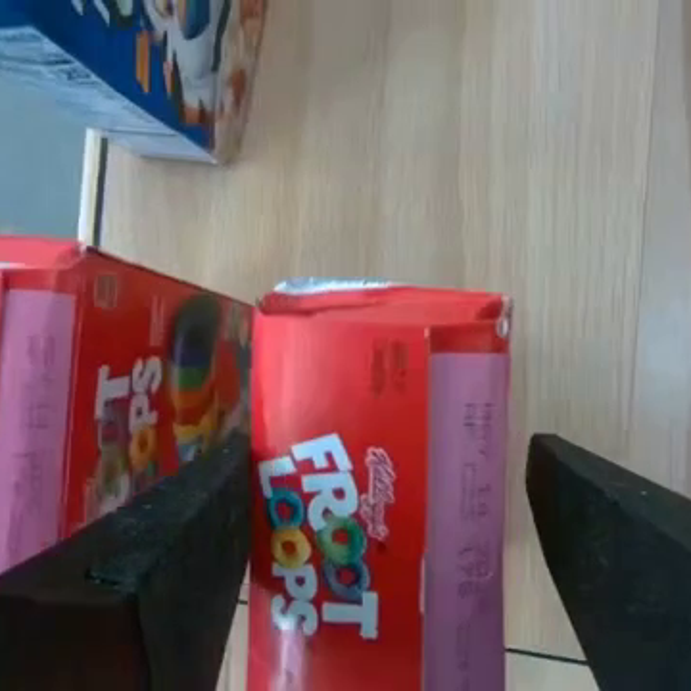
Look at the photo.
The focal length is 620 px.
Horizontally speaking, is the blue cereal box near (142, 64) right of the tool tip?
No.

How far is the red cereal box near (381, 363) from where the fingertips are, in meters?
Approximately 0.028 m.

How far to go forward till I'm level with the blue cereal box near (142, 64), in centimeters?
Approximately 8.6 cm.

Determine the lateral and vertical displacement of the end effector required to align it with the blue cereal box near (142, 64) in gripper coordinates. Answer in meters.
0.063 m to the left; 0.071 m up.

